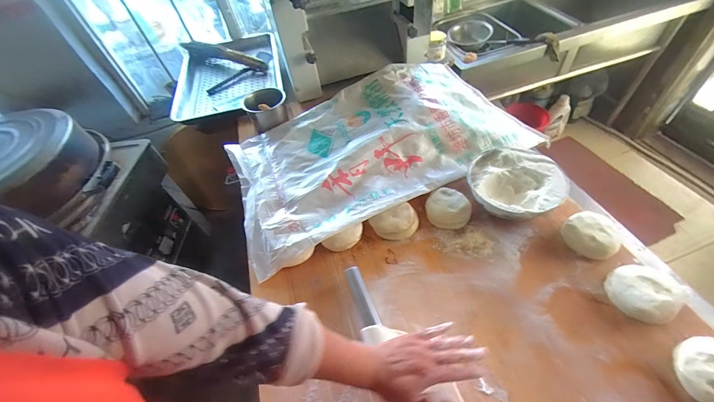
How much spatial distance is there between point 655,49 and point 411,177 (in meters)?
1.85

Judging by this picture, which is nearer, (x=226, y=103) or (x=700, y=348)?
(x=700, y=348)

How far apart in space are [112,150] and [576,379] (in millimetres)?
1662

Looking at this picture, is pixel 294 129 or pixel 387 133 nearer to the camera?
pixel 387 133

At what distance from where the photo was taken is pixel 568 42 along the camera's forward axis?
135.3cm

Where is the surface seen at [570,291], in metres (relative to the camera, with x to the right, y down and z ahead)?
(0.400, 0.170, 0.576)

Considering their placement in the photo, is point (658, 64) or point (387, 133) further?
point (658, 64)

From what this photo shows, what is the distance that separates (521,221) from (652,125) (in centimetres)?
203.9

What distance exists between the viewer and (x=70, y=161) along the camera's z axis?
3.304 ft

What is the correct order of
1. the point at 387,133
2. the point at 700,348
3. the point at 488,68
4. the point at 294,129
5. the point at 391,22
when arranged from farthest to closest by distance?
the point at 488,68
the point at 391,22
the point at 294,129
the point at 387,133
the point at 700,348

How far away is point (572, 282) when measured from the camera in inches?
23.11

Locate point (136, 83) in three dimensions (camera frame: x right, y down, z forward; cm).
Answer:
(-118.4, -63.1, 165.0)

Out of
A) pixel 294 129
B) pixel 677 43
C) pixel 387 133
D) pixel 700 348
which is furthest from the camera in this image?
pixel 677 43

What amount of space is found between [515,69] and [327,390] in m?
1.46

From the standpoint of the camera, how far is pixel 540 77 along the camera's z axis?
1.52 metres

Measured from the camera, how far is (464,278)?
618mm

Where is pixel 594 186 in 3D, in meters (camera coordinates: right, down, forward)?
(1.329, -0.081, 1.717)

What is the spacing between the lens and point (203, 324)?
0.31 meters

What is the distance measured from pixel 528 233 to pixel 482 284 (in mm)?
168

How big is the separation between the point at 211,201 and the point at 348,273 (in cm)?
156.2

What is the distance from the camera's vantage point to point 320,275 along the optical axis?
0.66 metres

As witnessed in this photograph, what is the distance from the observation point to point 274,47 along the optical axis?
145.7 centimetres

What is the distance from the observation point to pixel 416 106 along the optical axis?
0.89 m
